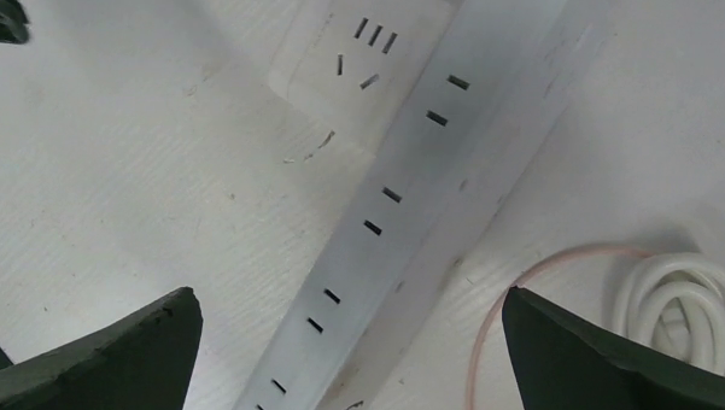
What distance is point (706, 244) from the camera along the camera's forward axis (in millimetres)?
235

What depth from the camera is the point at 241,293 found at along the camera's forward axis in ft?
0.878

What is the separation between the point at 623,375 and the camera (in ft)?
0.272

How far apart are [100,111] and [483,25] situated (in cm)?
20.0

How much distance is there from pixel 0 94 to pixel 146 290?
0.126 m

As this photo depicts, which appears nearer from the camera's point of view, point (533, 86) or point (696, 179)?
point (533, 86)

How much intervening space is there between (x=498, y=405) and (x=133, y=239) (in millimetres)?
207

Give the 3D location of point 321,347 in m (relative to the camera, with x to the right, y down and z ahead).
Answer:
(-0.014, 0.051, 0.181)

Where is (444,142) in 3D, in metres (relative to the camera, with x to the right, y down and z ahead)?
(0.025, -0.019, 0.161)

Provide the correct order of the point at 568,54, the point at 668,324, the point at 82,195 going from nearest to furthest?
the point at 568,54 → the point at 668,324 → the point at 82,195

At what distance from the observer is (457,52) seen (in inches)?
6.22

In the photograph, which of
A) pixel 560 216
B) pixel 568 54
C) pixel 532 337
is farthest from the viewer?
pixel 560 216

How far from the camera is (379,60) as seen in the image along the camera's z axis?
177mm

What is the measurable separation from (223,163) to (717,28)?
22.7 centimetres

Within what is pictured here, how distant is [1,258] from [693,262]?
34.2 centimetres

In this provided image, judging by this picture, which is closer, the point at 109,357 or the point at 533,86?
the point at 109,357

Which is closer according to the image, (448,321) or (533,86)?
(533,86)

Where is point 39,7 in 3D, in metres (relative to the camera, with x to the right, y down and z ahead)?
(-0.161, -0.098, 0.262)

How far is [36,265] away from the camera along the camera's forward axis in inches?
11.11

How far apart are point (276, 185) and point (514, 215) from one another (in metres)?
0.115

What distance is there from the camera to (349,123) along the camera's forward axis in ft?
0.602

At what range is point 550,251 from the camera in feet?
0.801

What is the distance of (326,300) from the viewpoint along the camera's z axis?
0.590 feet
